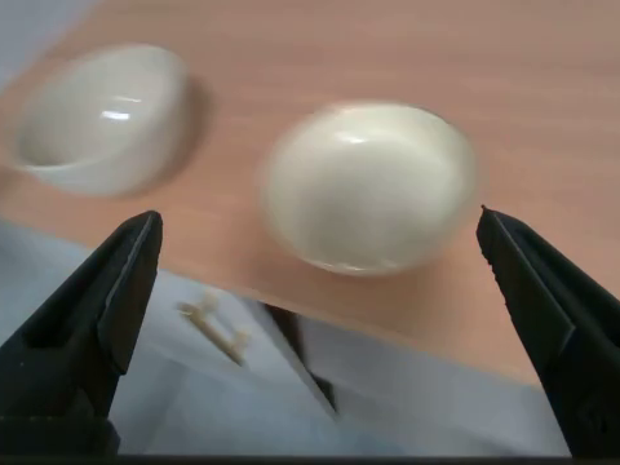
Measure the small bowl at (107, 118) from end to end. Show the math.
Actual size ≈ 14.3 cm
Opposite edges: (23, 111), (184, 126)
Size in pixels = √((184 - 23)² + (126 - 111)²) = 162 px
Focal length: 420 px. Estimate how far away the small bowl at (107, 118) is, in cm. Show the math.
Distance from the camera = focal length · actual size / size in pixels = 420 · 14.3 / 162 = 37.1 cm
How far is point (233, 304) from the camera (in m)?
0.402
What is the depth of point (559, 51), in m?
0.332
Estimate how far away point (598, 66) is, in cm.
31.1
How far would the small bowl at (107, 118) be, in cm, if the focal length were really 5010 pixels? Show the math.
Distance from the camera = focal length · actual size / size in pixels = 5010 · 14.3 / 162 = 442.2 cm
